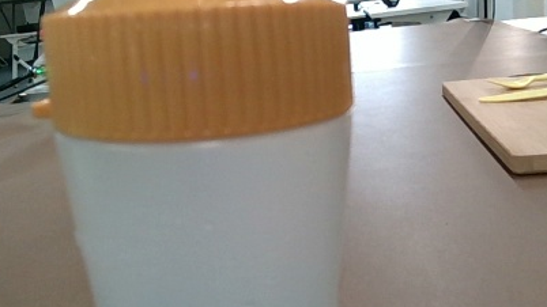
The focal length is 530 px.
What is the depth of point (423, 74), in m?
0.888
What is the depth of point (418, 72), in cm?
90.9
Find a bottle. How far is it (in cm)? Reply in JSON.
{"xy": [197, 109], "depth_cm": 6.8}
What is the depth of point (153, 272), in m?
0.074
